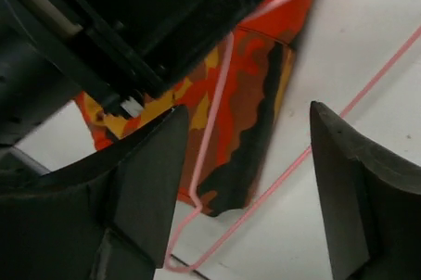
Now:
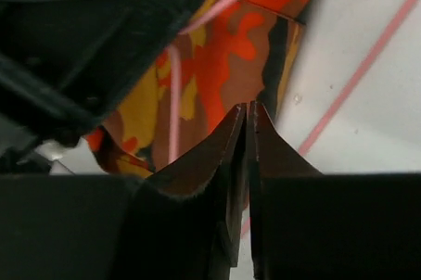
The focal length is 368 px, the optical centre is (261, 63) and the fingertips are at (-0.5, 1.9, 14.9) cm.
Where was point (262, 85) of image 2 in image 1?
[263, 95]
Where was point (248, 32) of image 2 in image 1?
[252, 53]
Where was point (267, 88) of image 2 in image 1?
[266, 98]
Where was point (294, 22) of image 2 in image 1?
[287, 47]
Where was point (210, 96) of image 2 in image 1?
[221, 106]
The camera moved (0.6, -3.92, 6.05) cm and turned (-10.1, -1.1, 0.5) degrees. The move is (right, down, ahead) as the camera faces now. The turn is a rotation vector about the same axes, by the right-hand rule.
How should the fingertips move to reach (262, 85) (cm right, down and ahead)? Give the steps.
Same point in image 1: (263, 95)
Lens distortion: small
Without the rotation = (263, 95) rotated by (10.1, 1.1, -0.5) degrees = (270, 30)
Parallax in y = 30 - 85 = -55 px
Pixels from centre = 30 - 63 = -33 px
Depth = (focal length · move down - pixels from centre · move ahead) / parallax = (368 · (-3.92) - (-33) · 6.05) / (-55) = (-1442.56 - (-199.65)) / (-55) = -1242.91 / (-55) = 22.6 cm
Right of the camera = (x - centre x) · depth / focal length = (262 - 261) · 22.6 / 368 = 0.1 cm
Down from the camera = (y - centre y) · depth / focal length = (85 - 63) · 22.6 / 368 = 1.4 cm
From the fingertips = (right, down, depth) - fingertips = (0.1, 1.4, 22.6) - (-0.5, 1.9, 14.9) = (0.6, -0.5, 7.7) cm
Would the fingertips close on that exact spot? no
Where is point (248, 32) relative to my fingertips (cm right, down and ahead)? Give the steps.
Same point in image 1: (252, 53)
Lens distortion: small
Without the rotation = (252, 53) rotated by (10.1, 1.1, -0.5) degrees = (259, -13)
Parallax in y = -13 - 32 = -45 px
Pixels from centre = -13 - 63 = -76 px
Depth = (focal length · move down - pixels from centre · move ahead) / parallax = (368 · (-3.92) - (-76) · 6.05) / (-45) = (-1442.56 - (-459.8)) / (-45) = -982.76 / (-45) = 21.8 cm
Right of the camera = (x - centre x) · depth / focal length = (248 - 261) · 21.8 / 368 = -0.8 cm
Down from the camera = (y - centre y) · depth / focal length = (32 - 63) · 21.8 / 368 = -1.8 cm
From the fingertips = (right, down, depth) - fingertips = (-0.8, -1.8, 21.8) - (-0.5, 1.9, 14.9) = (-0.3, -3.7, 6.9) cm
Would the fingertips close on that exact spot? no
